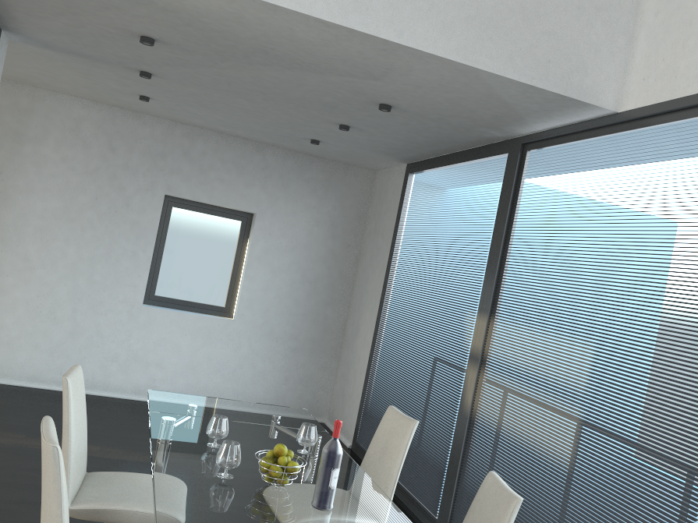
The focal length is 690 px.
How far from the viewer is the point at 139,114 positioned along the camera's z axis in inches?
260

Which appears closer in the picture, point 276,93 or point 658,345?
point 658,345

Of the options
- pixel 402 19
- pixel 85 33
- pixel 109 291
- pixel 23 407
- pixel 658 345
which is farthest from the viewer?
pixel 109 291

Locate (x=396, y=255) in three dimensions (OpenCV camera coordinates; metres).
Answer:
(0.43, -0.06, 6.30)

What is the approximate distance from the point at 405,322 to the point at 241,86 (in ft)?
7.71

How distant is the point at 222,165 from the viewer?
22.5 ft

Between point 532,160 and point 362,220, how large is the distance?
310cm

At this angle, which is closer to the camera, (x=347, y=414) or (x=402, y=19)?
(x=402, y=19)

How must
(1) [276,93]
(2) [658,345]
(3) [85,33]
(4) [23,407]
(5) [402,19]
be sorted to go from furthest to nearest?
(4) [23,407]
(1) [276,93]
(3) [85,33]
(5) [402,19]
(2) [658,345]

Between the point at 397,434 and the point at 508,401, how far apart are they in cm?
99

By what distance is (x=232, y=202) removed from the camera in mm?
6894

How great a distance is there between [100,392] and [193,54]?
12.4 ft

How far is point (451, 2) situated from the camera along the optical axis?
10.8 feet

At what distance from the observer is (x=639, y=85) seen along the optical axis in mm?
3462

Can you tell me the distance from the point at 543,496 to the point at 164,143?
15.7 ft

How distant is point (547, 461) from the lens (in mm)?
3596

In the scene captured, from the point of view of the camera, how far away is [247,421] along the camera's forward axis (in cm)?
364

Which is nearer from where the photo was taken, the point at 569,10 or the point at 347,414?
the point at 569,10

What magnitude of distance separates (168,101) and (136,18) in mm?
2146

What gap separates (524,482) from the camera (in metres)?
3.75

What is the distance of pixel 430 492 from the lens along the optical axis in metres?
4.76

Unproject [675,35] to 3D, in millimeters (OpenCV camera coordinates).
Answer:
(1566, -1084, 3278)

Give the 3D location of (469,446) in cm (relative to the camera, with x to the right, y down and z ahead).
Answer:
(77, 118, 438)
